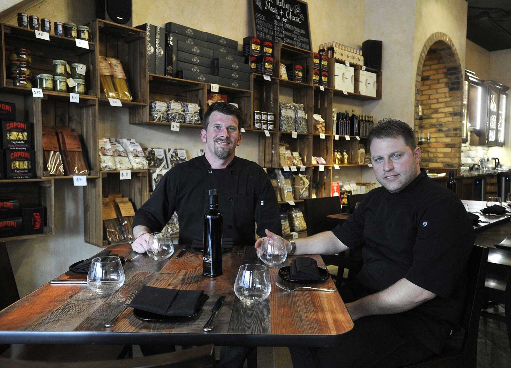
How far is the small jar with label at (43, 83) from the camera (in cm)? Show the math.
Edges: (34, 82), (53, 82)
True size ≈ 12.4 cm
Size in pixels = 53 - 34 = 19 px
Focal length ≈ 390 px
Distance = focal length * true size / size in pixels = 390 * 12.4 / 19 = 254.5 cm
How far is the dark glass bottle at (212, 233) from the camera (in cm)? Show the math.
Edges: (212, 189), (212, 277)
True size ≈ 32.2 cm
Size in pixels = 277 - 189 = 88 px
Distance = focal length * true size / size in pixels = 390 * 32.2 / 88 = 142.7 cm
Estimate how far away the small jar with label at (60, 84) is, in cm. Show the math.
Edges: (60, 76), (60, 91)
True size ≈ 10.7 cm
Size in pixels = 91 - 76 = 15 px
Distance = focal length * true size / size in pixels = 390 * 10.7 / 15 = 278.2 cm
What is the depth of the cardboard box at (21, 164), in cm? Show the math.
Edges: (5, 164), (35, 164)
True size ≈ 18.8 cm
Size in pixels = 35 - 5 = 30 px
Distance = focal length * true size / size in pixels = 390 * 18.8 / 30 = 244.4 cm
